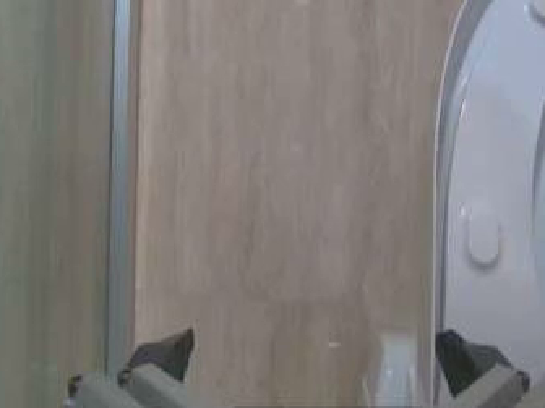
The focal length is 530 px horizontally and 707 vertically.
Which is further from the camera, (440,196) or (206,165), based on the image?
(206,165)

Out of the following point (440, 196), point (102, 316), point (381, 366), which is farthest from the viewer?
point (102, 316)

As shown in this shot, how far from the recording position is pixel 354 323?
0.818 metres

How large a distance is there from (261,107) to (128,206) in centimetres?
24.0

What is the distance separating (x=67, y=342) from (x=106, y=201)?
16.7cm

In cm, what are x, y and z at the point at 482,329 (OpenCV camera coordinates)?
(18.8, 8.4, 46.4)

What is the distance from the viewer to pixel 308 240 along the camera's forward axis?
0.827 metres

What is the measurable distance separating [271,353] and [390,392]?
23.1cm

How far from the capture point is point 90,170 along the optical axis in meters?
0.770

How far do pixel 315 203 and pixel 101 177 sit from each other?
1.077ft

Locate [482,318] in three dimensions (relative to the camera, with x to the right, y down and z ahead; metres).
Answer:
(0.189, 0.077, 0.465)

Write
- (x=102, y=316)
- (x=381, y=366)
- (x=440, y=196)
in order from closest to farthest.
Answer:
(x=440, y=196), (x=381, y=366), (x=102, y=316)

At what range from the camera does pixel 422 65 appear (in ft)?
2.659

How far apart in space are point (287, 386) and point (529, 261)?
44.8cm

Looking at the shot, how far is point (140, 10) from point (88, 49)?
12.6 centimetres

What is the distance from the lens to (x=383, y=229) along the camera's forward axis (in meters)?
0.819

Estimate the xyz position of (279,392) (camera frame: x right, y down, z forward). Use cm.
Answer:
(1.1, 21.9, 82.2)

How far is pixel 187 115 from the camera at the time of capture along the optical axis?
2.777ft

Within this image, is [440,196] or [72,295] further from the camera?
[72,295]

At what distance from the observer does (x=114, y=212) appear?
81.5cm

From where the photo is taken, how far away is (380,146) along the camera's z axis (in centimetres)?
81.9

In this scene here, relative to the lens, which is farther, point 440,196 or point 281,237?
point 281,237

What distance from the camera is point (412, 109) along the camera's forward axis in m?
0.815
